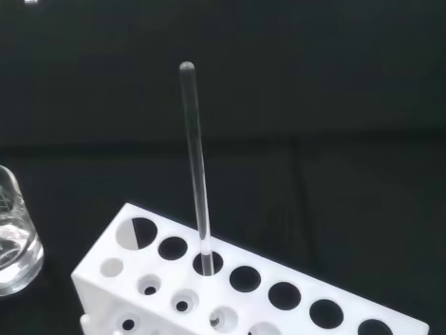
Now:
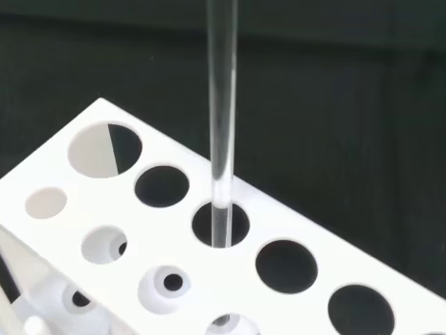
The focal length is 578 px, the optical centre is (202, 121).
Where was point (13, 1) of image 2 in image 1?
[34, 135]
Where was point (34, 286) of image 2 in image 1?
[99, 322]
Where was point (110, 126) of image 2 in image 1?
[133, 219]
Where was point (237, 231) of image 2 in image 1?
[216, 265]
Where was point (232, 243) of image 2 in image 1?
[214, 272]
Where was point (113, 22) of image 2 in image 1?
[108, 141]
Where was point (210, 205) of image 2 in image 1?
[200, 254]
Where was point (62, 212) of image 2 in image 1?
[122, 271]
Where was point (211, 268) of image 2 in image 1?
[207, 286]
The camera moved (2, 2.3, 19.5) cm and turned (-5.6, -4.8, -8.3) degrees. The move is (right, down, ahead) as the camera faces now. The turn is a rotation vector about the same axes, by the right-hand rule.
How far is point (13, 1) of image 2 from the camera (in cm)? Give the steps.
Match in image 1: (34, 135)
Lens distortion: small
Without the rotation = (34, 135) rotated by (5.6, 4.8, 8.3) degrees = (88, 58)
Parallax in x = 88 − 13 = 75 px
Pixels from centre = 88 − 202 = -114 px
Depth = (focal length × move right − pixels from centre × move ahead) ÷ parallax = (578 × 2 − (-114) × 19.5) ÷ 75 = (1156 − (-2223)) ÷ 75 = 3379 ÷ 75 = 45.1 cm
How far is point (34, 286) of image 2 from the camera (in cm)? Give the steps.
Match in image 1: (99, 322)
Lens distortion: small
Without the rotation = (99, 322) rotated by (5.6, 4.8, 8.3) degrees = (128, 246)
Parallax in x = 128 − 34 = 94 px
Pixels from centre = 128 − 202 = -74 px
Depth = (focal length × move right − pixels from centre × move ahead) ÷ parallax = (578 × 2 − (-74) × 19.5) ÷ 94 = (1156 − (-1443)) ÷ 94 = 2599 ÷ 94 = 27.6 cm
